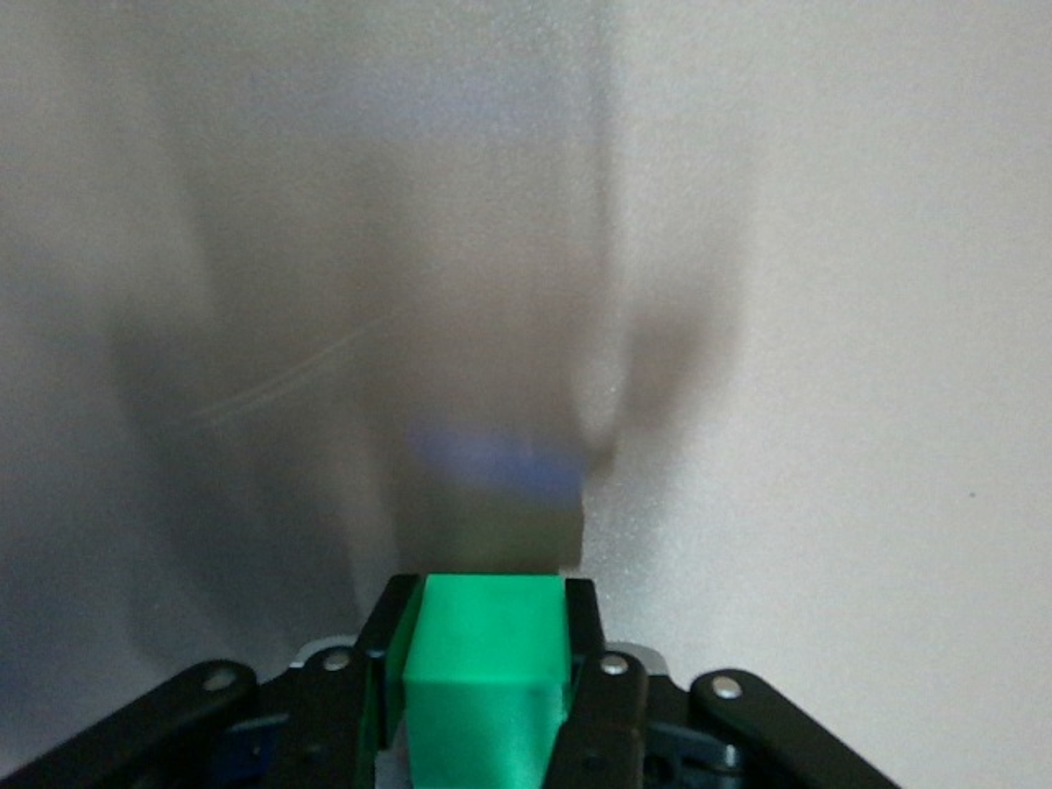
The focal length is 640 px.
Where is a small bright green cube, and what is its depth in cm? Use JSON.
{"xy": [487, 669], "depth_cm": 11.9}
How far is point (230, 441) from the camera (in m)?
0.152
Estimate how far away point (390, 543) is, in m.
0.164
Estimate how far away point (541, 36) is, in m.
0.118
